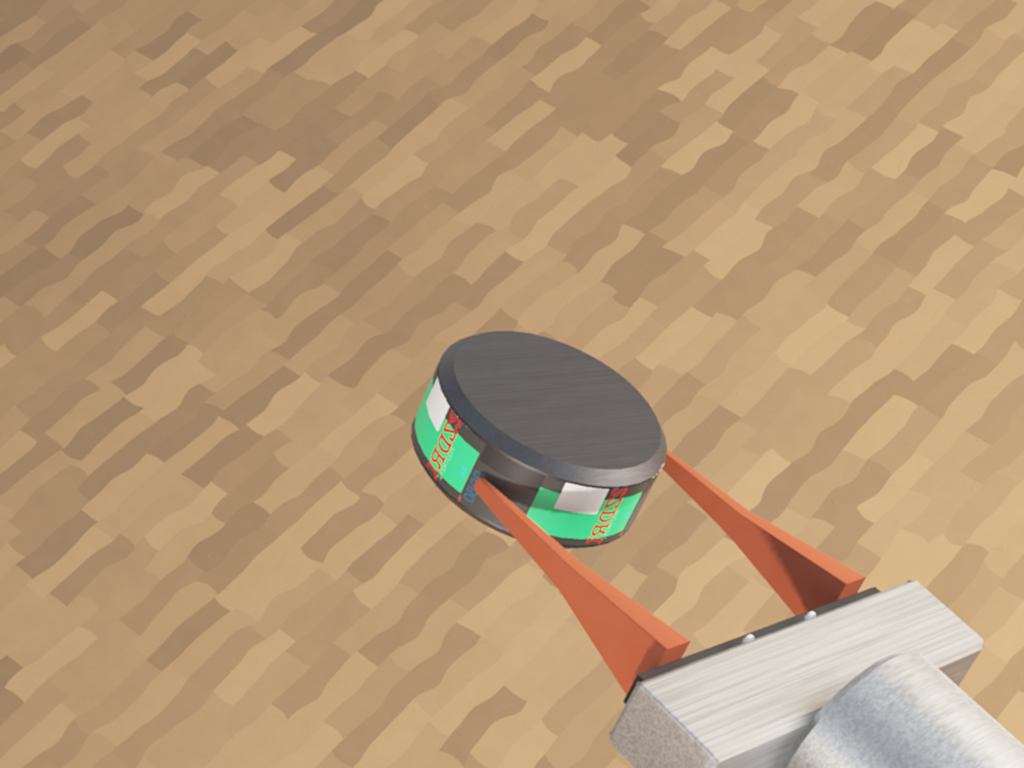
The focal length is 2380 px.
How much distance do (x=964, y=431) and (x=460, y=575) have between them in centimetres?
52.1

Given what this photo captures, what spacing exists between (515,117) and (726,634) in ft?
2.502

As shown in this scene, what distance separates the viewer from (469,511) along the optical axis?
799 millimetres

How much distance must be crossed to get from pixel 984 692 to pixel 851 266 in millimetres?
548

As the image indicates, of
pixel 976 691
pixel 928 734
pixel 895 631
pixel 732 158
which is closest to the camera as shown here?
pixel 928 734

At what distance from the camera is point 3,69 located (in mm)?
2900

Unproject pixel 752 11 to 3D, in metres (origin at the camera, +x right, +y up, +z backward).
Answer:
(0.284, 0.440, -2.817)

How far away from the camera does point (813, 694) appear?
2.433 ft

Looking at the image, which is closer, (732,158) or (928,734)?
(928,734)

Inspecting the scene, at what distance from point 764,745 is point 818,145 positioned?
6.545 ft

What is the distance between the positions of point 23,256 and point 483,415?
197.4cm

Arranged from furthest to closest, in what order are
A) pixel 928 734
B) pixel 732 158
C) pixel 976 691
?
pixel 732 158
pixel 976 691
pixel 928 734

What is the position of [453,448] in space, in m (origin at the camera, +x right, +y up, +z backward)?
(-0.020, -0.022, -0.797)

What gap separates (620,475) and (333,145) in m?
1.988

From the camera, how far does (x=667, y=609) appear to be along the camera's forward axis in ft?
7.451

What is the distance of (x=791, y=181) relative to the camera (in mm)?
2626

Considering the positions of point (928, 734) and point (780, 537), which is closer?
point (928, 734)

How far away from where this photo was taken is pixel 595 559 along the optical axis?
231.9 centimetres

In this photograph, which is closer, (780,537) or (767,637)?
(767,637)

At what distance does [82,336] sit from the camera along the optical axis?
2.592 m

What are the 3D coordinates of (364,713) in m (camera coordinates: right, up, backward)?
(-0.138, -0.308, -2.232)

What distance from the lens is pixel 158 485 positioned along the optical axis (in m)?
2.442

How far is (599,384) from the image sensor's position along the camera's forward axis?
83.8 centimetres
